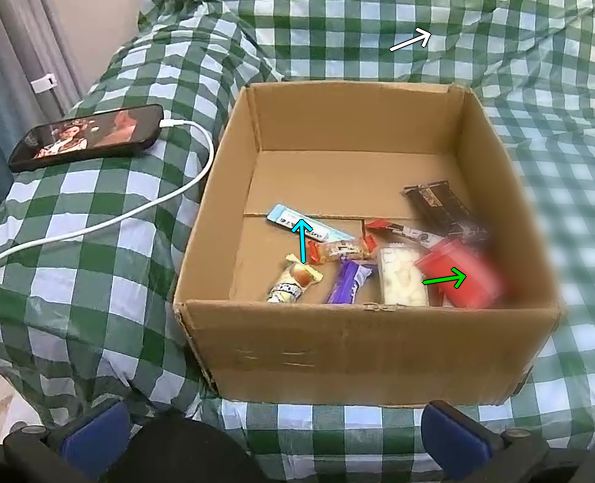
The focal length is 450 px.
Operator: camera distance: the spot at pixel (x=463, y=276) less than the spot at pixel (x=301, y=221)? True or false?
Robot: True.
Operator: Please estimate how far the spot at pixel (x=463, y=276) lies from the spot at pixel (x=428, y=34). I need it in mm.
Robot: 539 mm.
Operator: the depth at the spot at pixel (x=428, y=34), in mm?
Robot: 725 mm.
